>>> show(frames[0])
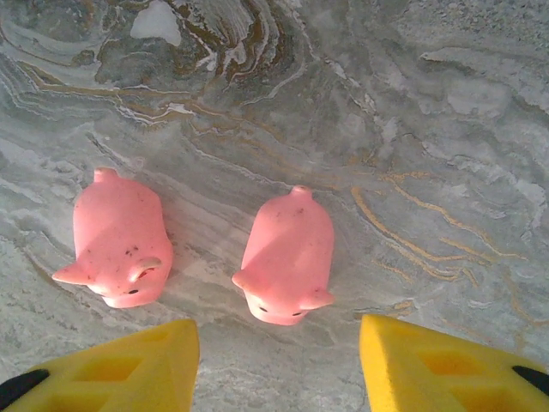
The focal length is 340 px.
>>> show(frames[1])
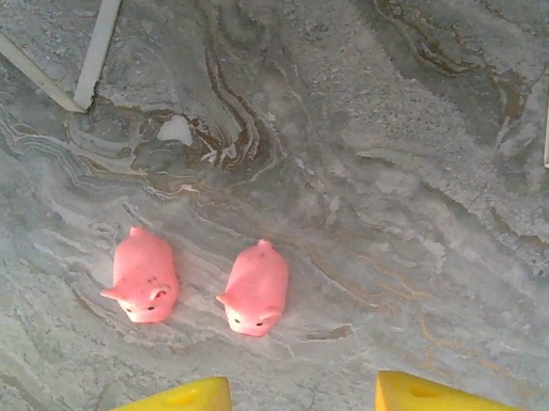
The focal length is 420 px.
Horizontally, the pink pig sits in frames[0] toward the left.
